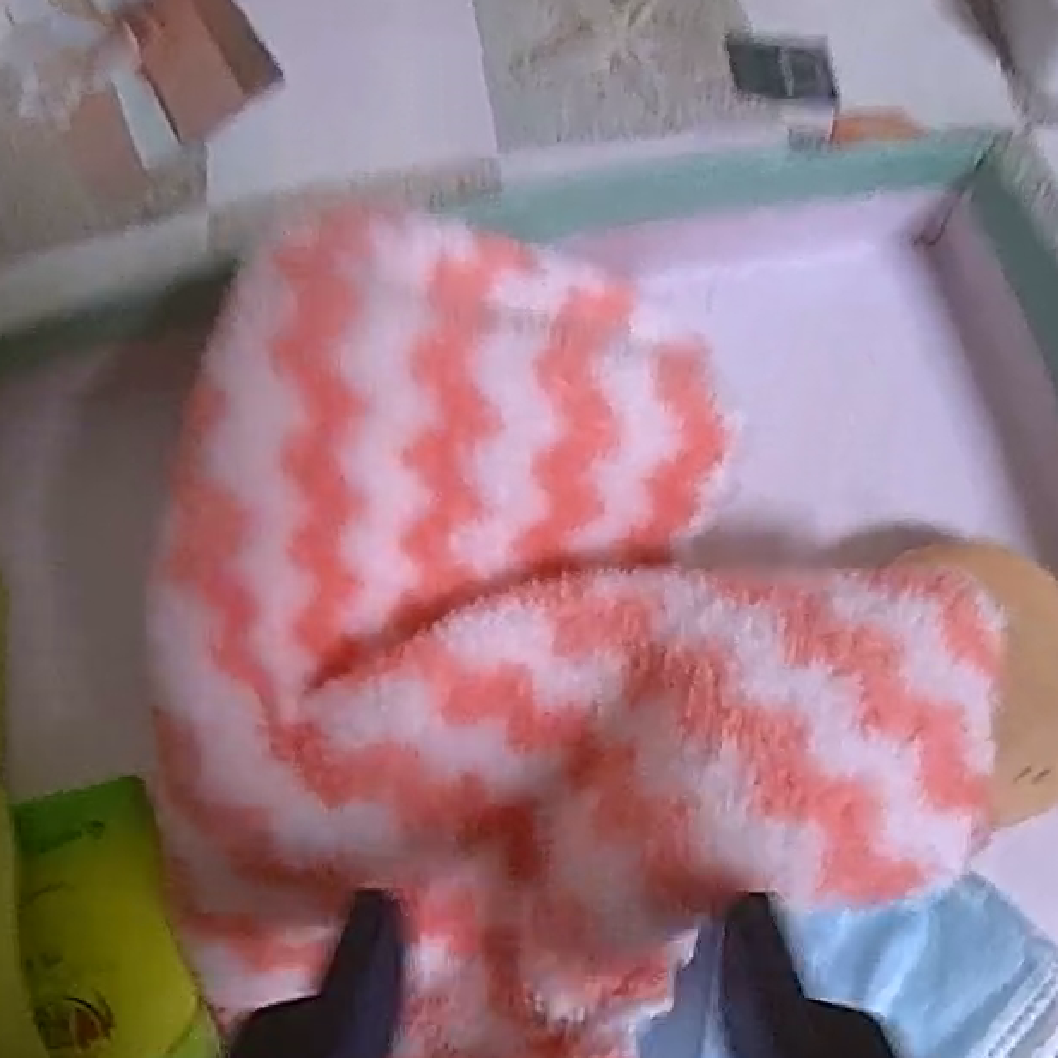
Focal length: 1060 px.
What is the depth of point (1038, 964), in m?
0.145
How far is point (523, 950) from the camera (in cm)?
14.6
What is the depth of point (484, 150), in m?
0.202
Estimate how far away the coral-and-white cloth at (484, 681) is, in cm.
15.4
